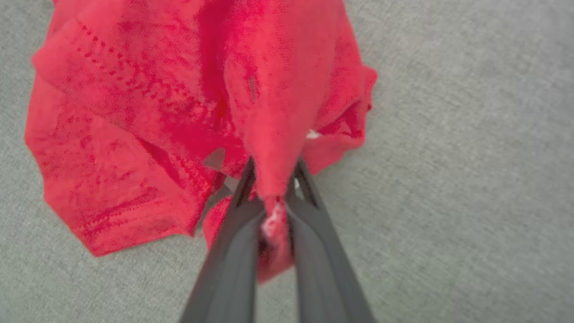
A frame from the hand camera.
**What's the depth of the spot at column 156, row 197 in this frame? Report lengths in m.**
Its depth is about 0.149 metres.

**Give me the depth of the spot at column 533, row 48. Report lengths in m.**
Roughly 0.160 metres.

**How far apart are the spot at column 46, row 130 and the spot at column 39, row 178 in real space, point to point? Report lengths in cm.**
It comes to 4.2 centimetres.

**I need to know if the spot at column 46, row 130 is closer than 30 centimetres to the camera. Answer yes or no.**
Yes.

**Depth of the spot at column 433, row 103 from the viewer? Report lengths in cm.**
The spot at column 433, row 103 sits about 15.5 centimetres away.

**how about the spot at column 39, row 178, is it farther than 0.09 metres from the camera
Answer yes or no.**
Yes.

